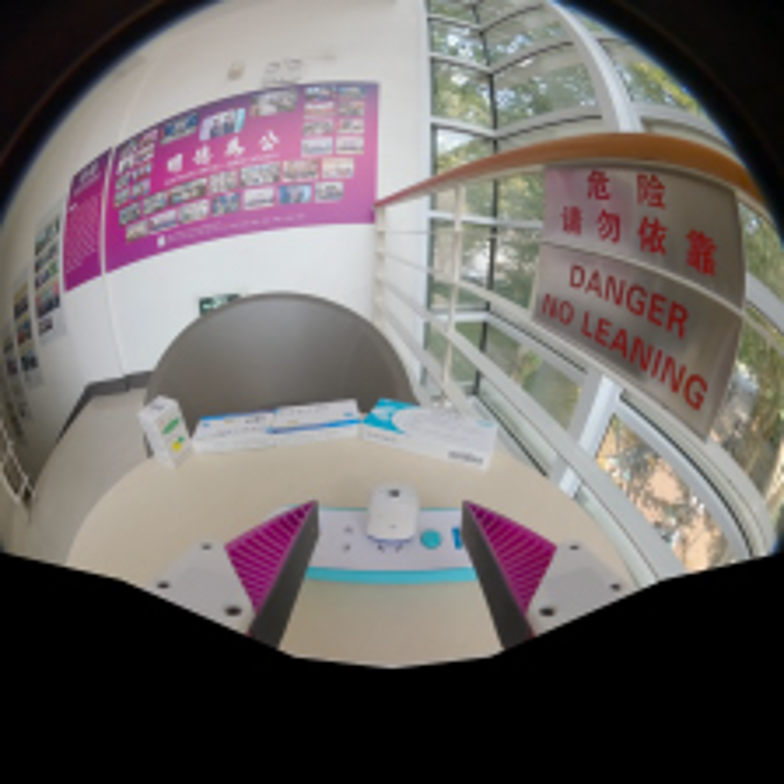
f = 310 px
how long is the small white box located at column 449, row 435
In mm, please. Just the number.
153
